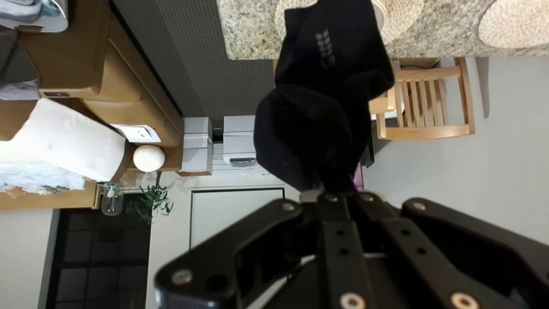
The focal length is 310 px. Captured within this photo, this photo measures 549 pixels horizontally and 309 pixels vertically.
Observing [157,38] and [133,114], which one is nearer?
[157,38]

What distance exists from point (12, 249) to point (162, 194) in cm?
175.9

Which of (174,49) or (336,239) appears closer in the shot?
(336,239)

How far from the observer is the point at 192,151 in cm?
364.4

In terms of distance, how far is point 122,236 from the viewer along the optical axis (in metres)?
3.898

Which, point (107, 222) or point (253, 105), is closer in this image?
point (253, 105)

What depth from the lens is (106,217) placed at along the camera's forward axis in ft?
12.903

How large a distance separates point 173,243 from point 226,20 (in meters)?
3.537

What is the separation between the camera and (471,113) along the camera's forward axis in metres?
1.523

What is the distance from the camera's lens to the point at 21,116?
1903 millimetres

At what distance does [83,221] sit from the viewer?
3.911m

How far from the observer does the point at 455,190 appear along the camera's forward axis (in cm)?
177.1

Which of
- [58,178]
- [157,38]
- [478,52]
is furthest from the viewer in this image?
[58,178]

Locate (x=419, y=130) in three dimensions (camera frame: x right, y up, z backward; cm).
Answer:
(71.4, 12.2, -156.8)

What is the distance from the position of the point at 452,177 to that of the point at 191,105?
2631 mm

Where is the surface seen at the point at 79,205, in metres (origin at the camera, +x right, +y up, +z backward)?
(-2.296, -0.593, -3.678)

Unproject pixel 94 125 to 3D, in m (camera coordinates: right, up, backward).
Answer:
(-1.518, 0.247, -2.626)

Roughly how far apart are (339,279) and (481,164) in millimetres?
1802

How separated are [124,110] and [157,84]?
0.391 metres

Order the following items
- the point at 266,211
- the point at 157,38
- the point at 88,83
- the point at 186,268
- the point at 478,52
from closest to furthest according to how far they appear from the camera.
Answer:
the point at 186,268 < the point at 266,211 < the point at 478,52 < the point at 88,83 < the point at 157,38

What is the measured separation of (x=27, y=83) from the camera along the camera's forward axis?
5.312 feet

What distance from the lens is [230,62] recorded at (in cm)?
268.4

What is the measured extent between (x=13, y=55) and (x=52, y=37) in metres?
0.215
